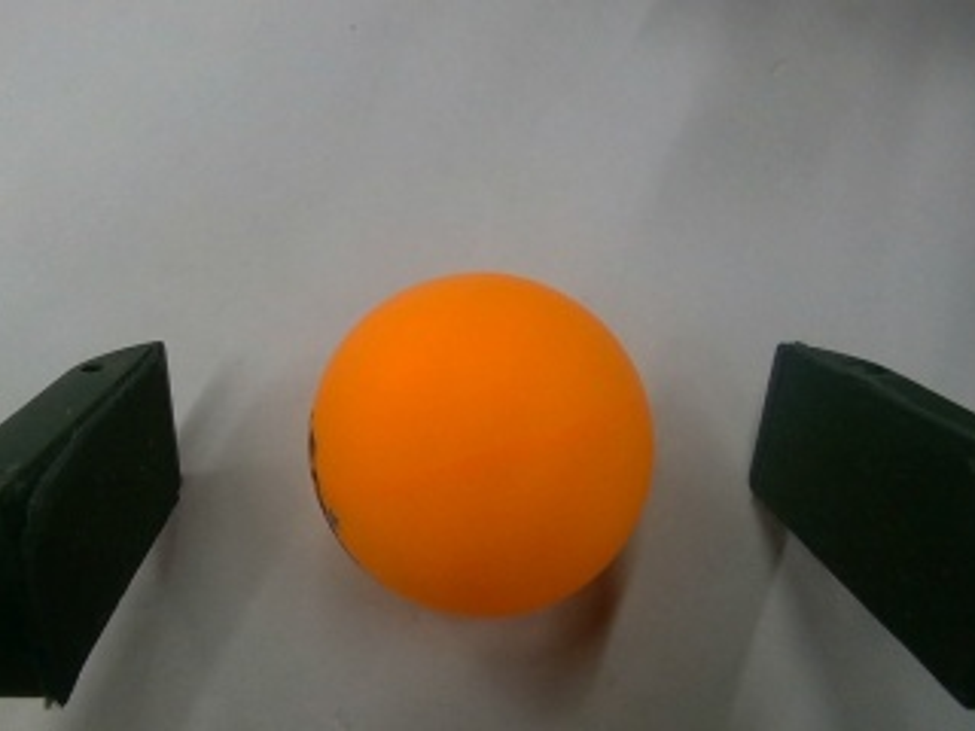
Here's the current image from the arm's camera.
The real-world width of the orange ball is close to 1.4 inches.
